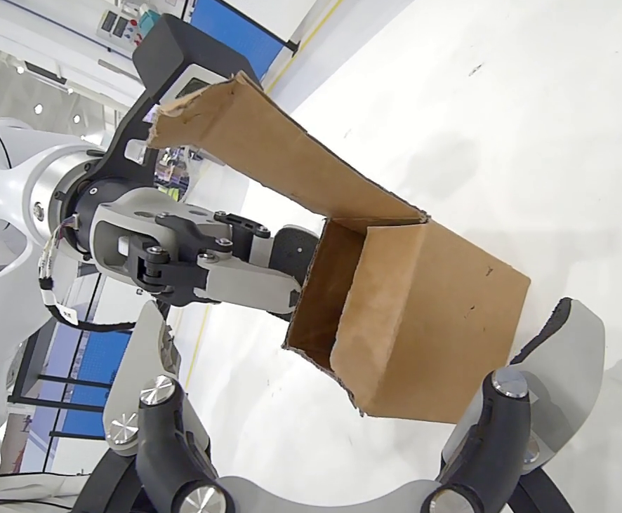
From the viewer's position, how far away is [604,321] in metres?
0.128

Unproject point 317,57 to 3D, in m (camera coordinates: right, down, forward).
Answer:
(0.014, -1.548, 2.776)

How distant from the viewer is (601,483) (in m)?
0.109

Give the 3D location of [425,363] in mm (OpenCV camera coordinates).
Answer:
(46, 47, 140)

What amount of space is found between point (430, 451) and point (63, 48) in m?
4.575

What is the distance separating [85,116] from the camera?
497.5cm

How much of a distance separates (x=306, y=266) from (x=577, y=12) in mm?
227

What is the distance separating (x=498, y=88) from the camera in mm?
223

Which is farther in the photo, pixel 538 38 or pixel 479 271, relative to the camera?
pixel 538 38

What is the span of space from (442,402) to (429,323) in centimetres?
4.0

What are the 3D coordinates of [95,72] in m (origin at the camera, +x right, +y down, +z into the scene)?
(-2.218, -1.856, 3.697)

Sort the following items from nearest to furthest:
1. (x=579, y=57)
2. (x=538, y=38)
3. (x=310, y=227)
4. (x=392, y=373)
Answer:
(x=392, y=373) → (x=579, y=57) → (x=538, y=38) → (x=310, y=227)

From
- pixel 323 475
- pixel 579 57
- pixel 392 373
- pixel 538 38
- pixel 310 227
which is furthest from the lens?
pixel 310 227

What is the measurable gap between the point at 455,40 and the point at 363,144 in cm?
12.6

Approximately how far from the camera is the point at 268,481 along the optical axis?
319mm

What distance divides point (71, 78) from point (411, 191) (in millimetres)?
4701

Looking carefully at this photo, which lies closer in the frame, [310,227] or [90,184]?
[90,184]

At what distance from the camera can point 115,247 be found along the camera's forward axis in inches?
7.84

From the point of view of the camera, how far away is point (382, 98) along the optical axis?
36.2 centimetres

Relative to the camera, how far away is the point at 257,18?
315.4 centimetres

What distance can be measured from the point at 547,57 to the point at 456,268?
0.519 ft

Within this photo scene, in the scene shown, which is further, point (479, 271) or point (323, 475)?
point (323, 475)

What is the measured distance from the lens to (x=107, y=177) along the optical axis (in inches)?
9.27
